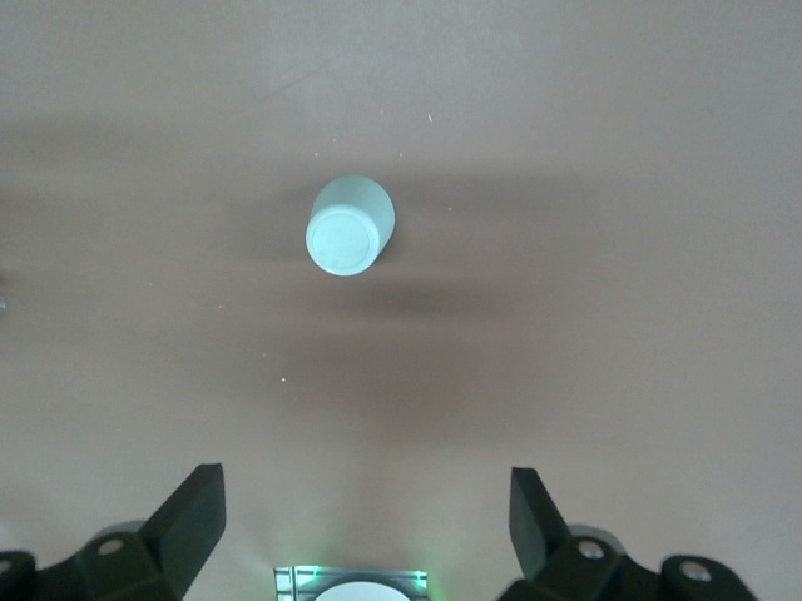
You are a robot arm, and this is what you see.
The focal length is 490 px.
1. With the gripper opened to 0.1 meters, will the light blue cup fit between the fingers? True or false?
True
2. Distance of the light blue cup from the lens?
Maybe 0.358 meters.
